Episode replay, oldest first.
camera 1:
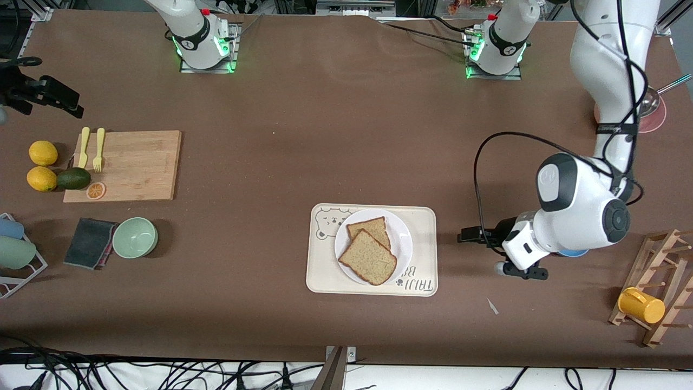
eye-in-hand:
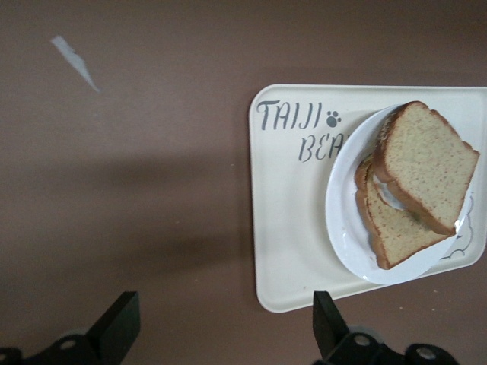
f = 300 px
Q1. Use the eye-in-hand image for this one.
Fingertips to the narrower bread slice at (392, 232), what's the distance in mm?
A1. I'd put it at 278 millimeters.

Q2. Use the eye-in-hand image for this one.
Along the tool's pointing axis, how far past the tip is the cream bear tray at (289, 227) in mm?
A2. 188 millimeters forward.

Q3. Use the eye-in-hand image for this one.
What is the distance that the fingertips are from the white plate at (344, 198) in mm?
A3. 246 millimeters.

